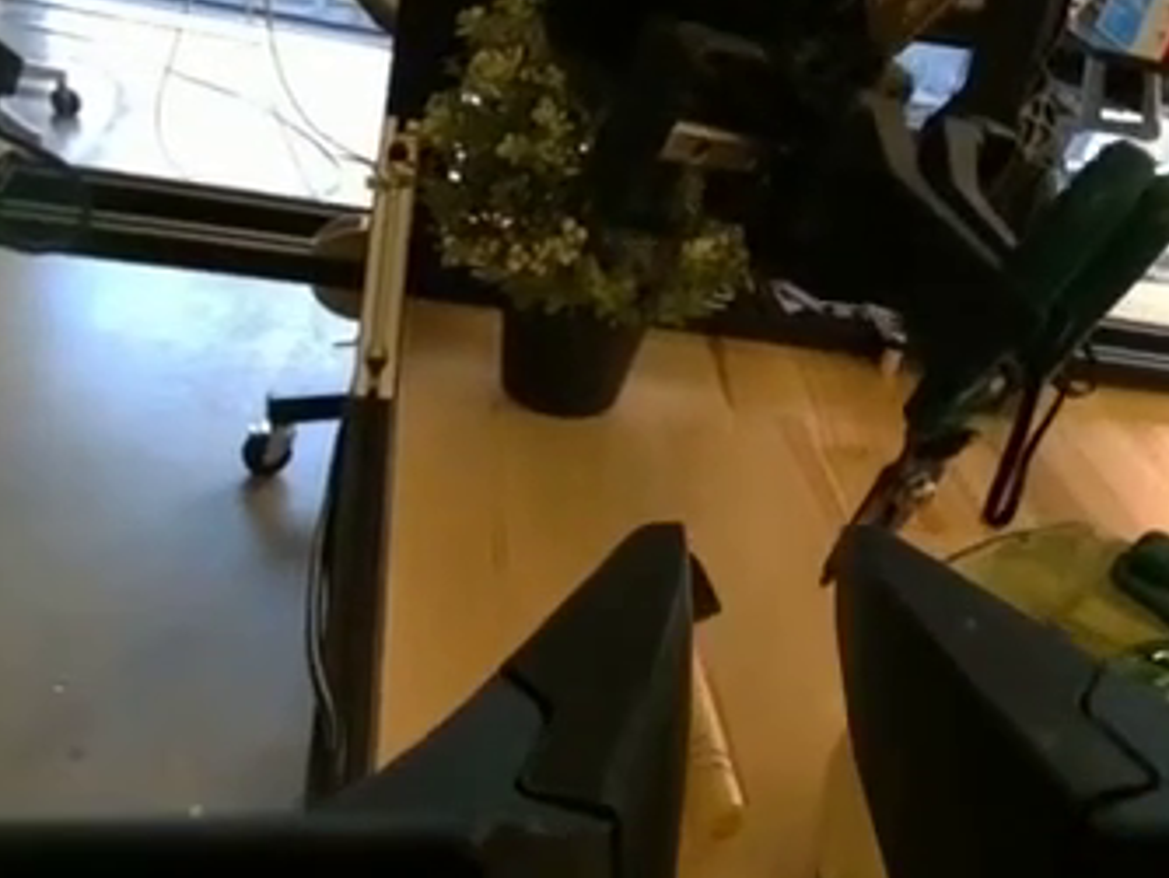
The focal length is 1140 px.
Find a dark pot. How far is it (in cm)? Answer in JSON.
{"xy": [568, 355], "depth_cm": 57.0}
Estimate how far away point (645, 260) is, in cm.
49.6
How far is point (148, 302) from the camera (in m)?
2.022
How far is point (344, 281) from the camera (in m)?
0.636
